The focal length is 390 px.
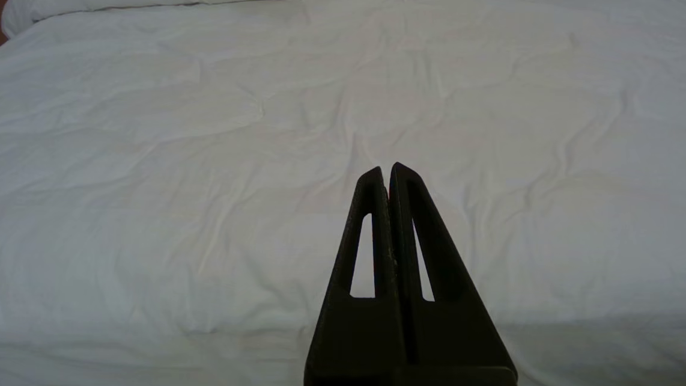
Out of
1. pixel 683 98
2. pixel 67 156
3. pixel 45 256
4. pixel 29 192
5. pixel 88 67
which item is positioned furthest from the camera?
pixel 88 67

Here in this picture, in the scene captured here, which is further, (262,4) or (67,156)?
(262,4)

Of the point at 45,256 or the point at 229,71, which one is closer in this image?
the point at 45,256

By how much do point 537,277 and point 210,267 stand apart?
0.35m

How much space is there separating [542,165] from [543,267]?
0.557 ft

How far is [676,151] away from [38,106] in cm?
100.5

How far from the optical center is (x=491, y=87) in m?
0.68

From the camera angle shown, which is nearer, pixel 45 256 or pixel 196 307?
pixel 196 307

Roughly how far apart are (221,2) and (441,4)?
1.912 ft

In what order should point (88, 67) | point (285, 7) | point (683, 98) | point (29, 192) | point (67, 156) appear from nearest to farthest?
point (29, 192) < point (67, 156) < point (683, 98) < point (88, 67) < point (285, 7)

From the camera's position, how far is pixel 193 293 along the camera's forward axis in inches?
16.05

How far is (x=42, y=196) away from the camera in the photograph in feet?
1.66

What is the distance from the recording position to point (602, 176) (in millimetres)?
498

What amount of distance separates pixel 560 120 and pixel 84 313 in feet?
2.23

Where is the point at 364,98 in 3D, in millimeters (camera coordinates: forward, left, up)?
(664, -37, 162)

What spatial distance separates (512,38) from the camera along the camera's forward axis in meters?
0.84

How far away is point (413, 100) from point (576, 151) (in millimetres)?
260

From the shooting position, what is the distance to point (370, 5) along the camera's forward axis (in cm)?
101.1

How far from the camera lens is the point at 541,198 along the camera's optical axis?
0.47m

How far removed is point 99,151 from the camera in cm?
57.3

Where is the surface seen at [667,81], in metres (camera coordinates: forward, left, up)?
(0.673, -0.581, 0.199)

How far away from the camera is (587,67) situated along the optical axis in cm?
72.5

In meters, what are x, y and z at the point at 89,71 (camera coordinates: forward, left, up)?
(0.769, 0.498, 0.239)
